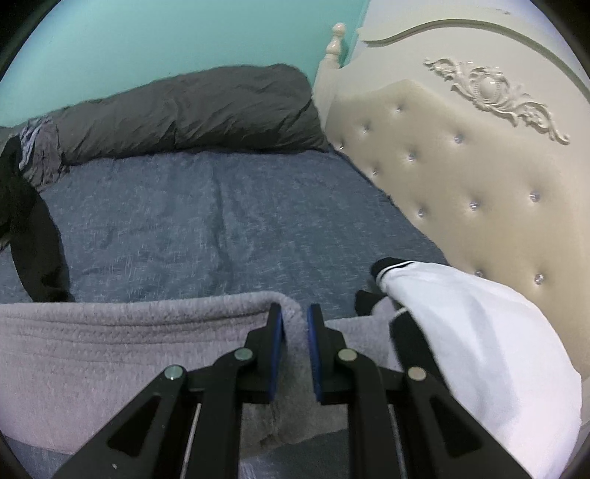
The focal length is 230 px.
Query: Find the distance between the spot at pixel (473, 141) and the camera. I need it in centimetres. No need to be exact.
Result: 31 cm
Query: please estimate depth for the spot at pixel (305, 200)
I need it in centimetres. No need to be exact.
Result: 50 cm
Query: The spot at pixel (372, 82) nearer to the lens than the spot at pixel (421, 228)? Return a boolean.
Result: false
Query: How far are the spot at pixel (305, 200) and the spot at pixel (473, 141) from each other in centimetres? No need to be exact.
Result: 39 cm
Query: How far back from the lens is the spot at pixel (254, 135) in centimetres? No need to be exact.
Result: 59 cm
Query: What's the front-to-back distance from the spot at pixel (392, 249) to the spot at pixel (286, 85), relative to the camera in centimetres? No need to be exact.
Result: 15 cm
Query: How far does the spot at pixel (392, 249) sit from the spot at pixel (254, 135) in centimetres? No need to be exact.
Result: 47 cm
